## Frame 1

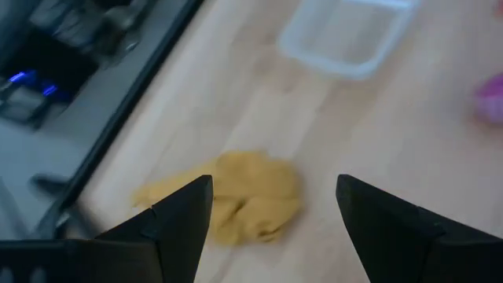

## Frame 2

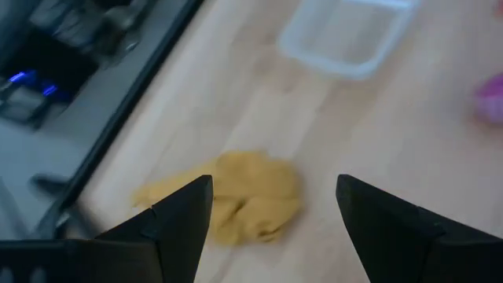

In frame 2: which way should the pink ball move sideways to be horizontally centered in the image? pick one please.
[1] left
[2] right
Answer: [1] left
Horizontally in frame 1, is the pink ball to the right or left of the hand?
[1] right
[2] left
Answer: [1] right
